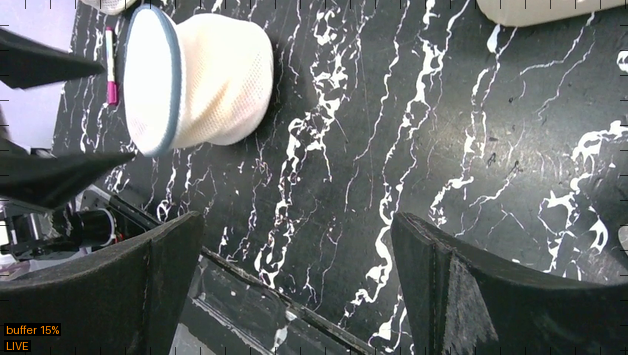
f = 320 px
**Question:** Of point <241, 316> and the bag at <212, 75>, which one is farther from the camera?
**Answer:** point <241, 316>

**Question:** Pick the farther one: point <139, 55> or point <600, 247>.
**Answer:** point <139, 55>

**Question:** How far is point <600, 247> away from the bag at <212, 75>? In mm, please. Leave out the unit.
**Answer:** 384

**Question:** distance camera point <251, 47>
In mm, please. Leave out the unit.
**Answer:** 360

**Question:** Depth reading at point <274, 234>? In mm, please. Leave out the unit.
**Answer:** 411

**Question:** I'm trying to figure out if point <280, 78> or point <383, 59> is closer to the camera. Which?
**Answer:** point <383, 59>

